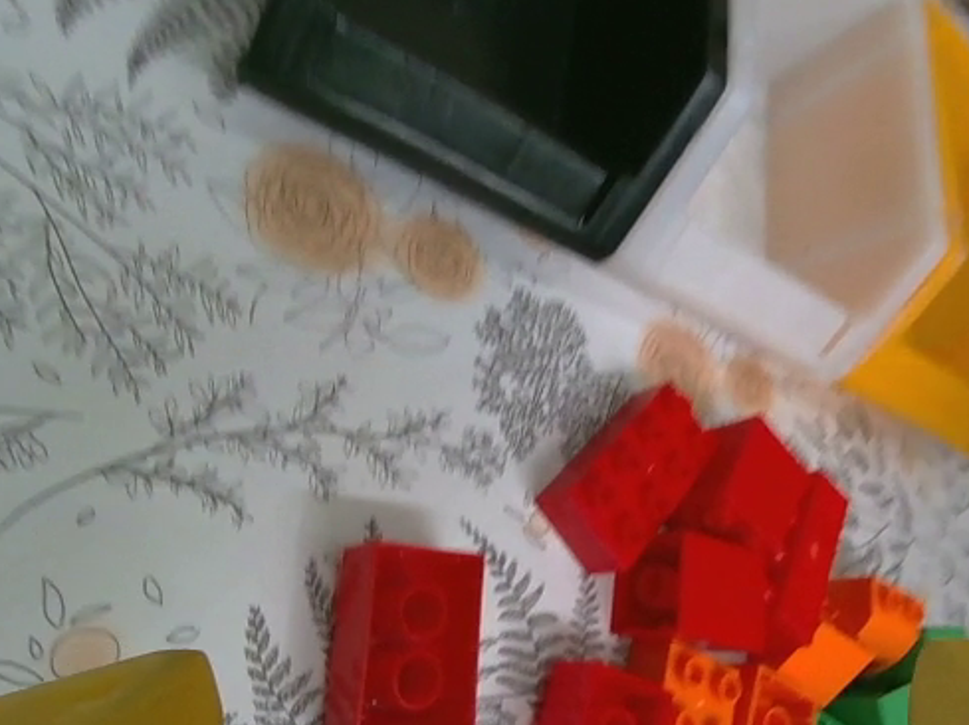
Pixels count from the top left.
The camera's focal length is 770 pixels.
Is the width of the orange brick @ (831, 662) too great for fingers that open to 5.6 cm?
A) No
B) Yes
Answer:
A
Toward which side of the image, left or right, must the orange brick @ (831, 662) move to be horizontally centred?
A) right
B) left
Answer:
B
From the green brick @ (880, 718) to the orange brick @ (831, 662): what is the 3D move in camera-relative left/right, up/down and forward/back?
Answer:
Left 1.7 cm; up 2.0 cm; forward 0.1 cm.
